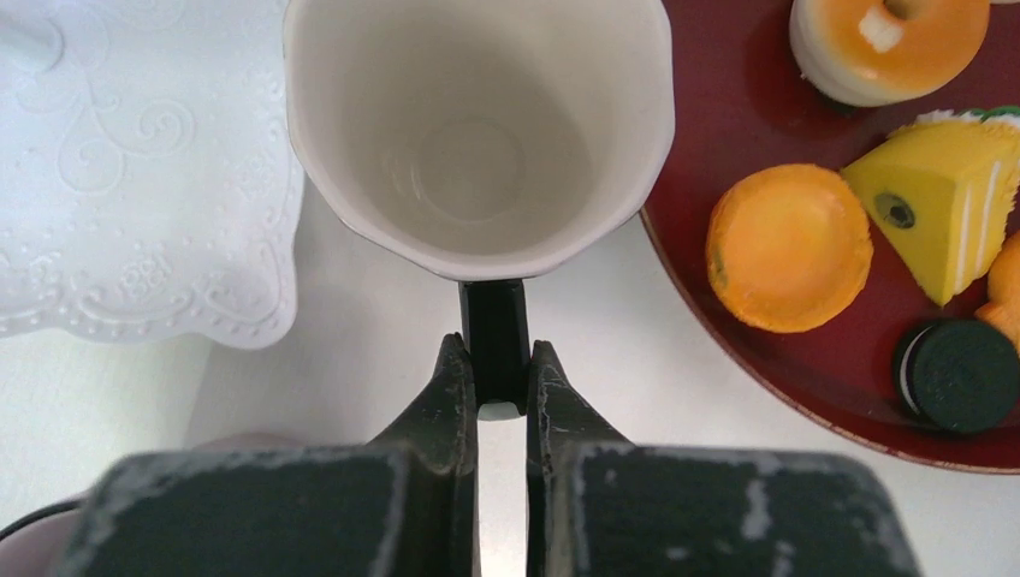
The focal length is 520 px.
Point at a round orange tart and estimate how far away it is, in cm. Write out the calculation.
Location: (789, 247)
Edge pixels: (778, 166), (799, 332)
Size in pixels = sqrt((799 - 778)^2 + (332 - 166)^2) = 167 px
Actual size ≈ 6.2 cm
Depth = focal length * actual size / size in pixels = 520 * 6.2 / 167 = 19.3 cm
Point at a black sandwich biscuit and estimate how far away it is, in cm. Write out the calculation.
Location: (959, 375)
Edge pixels: (956, 319), (956, 433)
Size in pixels = 433 - 319 = 114 px
Actual size ≈ 4.5 cm
Depth = focal length * actual size / size in pixels = 520 * 4.5 / 114 = 20.5 cm
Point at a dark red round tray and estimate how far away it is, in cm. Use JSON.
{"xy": [782, 361], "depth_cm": 21.2}
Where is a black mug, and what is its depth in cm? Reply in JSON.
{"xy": [476, 132], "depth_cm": 14.5}
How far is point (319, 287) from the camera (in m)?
0.217
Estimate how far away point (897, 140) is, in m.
0.200
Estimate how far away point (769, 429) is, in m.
0.218
